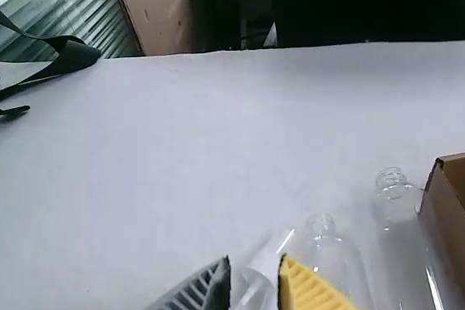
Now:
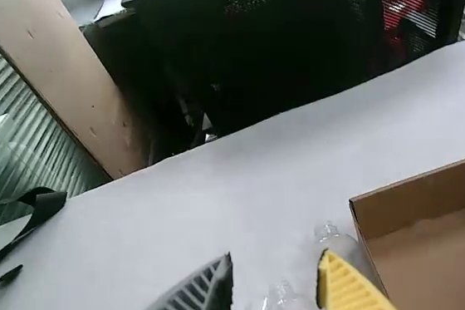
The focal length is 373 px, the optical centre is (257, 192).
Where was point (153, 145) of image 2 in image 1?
hidden
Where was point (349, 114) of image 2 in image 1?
[451, 67]
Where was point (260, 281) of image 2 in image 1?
[291, 211]
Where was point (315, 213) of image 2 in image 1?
[379, 159]
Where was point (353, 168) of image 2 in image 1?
[441, 126]
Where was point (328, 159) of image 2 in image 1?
[412, 107]
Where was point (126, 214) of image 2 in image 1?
[158, 93]
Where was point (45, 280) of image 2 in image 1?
[48, 131]
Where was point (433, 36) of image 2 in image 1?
out of view
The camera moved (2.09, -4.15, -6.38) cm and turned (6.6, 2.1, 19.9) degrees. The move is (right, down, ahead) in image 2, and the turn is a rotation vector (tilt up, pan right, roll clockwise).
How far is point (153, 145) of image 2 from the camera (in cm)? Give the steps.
Match in image 1: hidden, so can't triangulate
Estimated depth ≈ 152.9 cm
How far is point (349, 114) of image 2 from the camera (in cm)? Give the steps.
Match in image 1: (451, 67)
Lens distortion: small
With the camera's turn undone = (451, 67) rotated by (-6.6, -2.1, -19.9) degrees = (383, 62)
Disparity in y = 62 - 114 = -52 px
Pixels from centre = 62 - 192 = -130 px
Depth = (focal length · move down - pixels from centre · move ahead) / disparity = (373 · (-4.15) - (-130) · (-6.38)) / (-52) = (-1547.95 - 829.4) / (-52) = -2377.35 / (-52) = 45.7 cm
